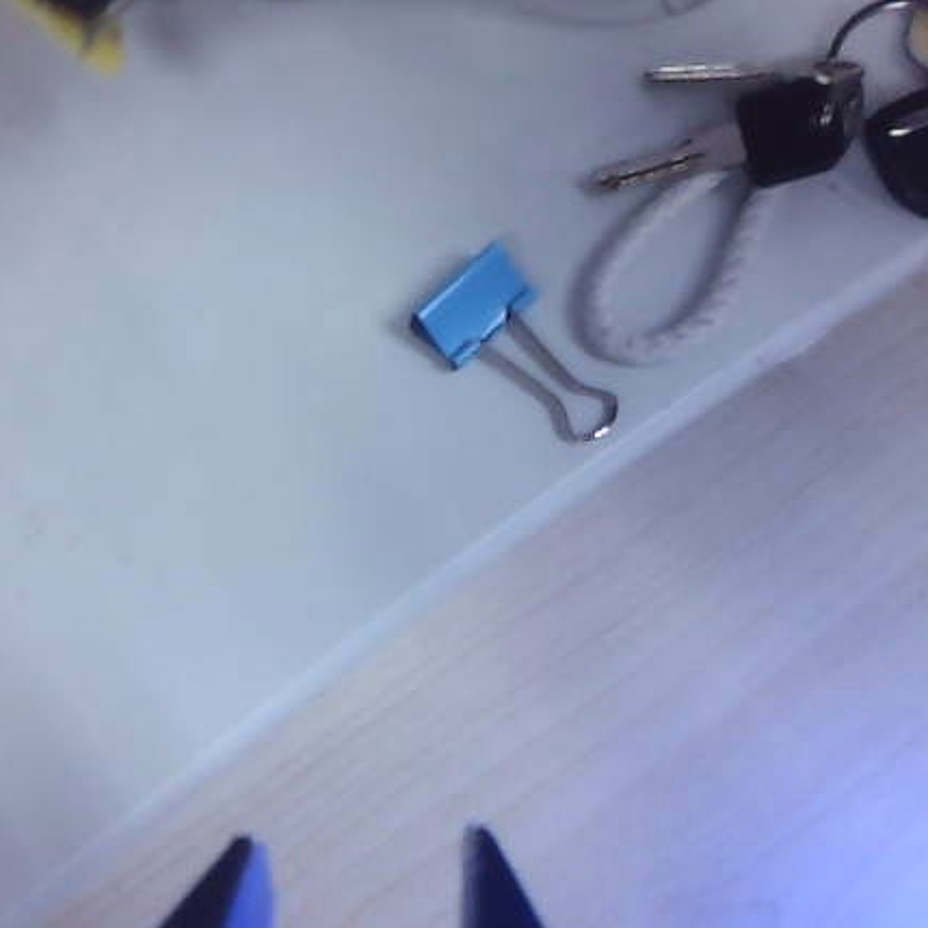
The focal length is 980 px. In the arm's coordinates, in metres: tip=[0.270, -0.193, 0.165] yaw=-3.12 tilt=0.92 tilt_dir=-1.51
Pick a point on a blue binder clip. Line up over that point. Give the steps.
Blue binder clip: pixel (476, 312)
Where the gripper would land: (445, 886)
Error right in the picture ≈ 0.006 m
Error up in the picture ≈ 0.113 m
Picture right, in the arm's axes = (cos(yaw), sin(yaw)) = (cos(-3.12), sin(-3.12)) = (-1.000, -0.022)
Picture up, in the arm's axes = (-sin(yaw), cos(yaw)) = (0.022, -1.000)
Move = error right × picture right + error up × picture up = 0.006 × (-1.000, -0.022) + 0.113 × (0.022, -1.000) = (-0.004, -0.113) m
New position = tip + move = (0.270, -0.193) + (-0.004, -0.113) = (0.266, -0.306) m
Distance to move = √((-0.004)² + (-0.113)²) = 0.113 m
Lined up to begin with (within 0.02 m)? 0.113 ≥ 0.02, so no
